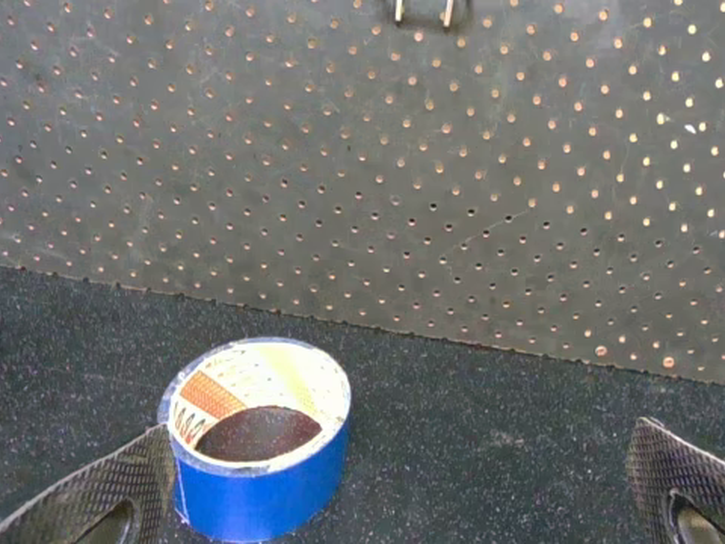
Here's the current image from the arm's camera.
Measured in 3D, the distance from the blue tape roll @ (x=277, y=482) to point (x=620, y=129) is 272 millimeters.
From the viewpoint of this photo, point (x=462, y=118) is 303 millimeters away.
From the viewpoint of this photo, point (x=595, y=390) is 337 millimeters away.
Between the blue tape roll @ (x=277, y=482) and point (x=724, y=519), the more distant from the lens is the blue tape roll @ (x=277, y=482).
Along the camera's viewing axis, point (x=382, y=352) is 357 millimeters out.
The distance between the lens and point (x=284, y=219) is 356 millimeters.
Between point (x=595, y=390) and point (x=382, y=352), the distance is 154 millimeters.
